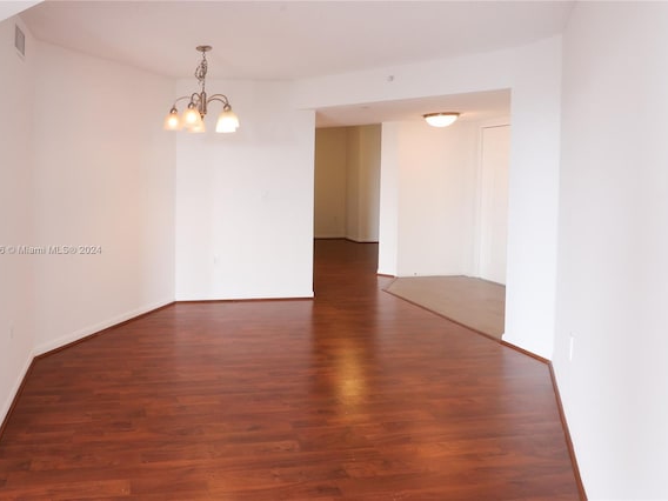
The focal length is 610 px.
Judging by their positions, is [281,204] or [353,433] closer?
[353,433]

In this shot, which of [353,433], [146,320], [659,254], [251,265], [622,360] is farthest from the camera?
[251,265]

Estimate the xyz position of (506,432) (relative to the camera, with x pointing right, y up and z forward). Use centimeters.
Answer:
(97, -102, 347)

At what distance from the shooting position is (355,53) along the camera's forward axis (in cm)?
558

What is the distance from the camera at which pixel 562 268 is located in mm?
3935

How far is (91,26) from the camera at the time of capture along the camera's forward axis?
4.56 metres

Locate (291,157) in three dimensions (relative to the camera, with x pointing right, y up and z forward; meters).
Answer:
(-0.51, 1.11, 7.27)

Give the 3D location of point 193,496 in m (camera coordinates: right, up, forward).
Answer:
(-0.62, -1.09, 2.71)

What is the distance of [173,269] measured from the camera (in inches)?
276

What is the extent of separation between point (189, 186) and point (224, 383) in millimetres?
3322

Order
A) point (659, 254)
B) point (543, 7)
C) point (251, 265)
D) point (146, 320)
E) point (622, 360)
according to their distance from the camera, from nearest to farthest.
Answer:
point (659, 254), point (622, 360), point (543, 7), point (146, 320), point (251, 265)

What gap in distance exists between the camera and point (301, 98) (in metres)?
7.05

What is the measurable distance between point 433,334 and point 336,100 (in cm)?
278

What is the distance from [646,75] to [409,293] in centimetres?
589

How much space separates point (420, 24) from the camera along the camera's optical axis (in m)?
4.53

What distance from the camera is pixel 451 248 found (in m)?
9.22

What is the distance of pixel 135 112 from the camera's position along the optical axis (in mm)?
6165

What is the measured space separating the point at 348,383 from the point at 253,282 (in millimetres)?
3277

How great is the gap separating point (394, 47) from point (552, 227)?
2.04 meters

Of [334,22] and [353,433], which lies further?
[334,22]

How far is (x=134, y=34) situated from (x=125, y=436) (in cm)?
315

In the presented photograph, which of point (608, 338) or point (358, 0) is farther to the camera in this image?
point (358, 0)

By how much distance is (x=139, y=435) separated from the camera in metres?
3.34
